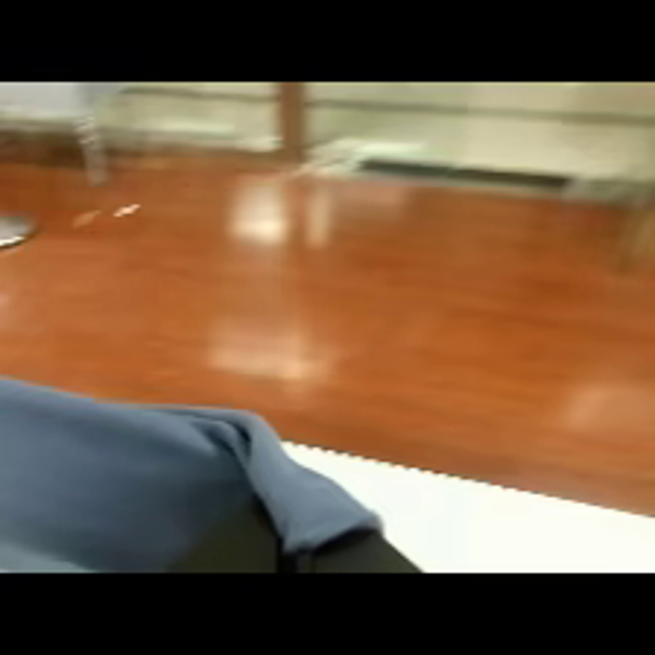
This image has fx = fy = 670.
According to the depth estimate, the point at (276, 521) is 160 mm from the camera.
